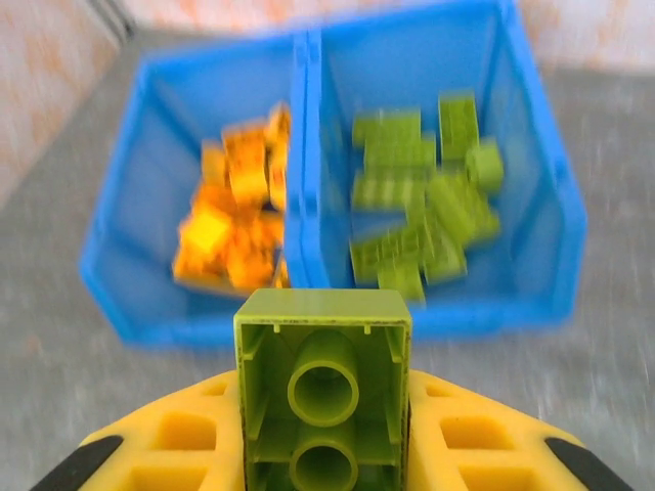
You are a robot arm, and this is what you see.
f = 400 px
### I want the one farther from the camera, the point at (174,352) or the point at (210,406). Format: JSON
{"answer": "point at (174,352)"}

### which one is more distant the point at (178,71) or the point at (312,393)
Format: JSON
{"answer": "point at (178,71)"}

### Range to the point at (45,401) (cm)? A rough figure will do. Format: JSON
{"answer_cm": 35}

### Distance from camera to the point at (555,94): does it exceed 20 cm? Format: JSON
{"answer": true}

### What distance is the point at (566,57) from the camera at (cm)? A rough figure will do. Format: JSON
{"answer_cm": 39}

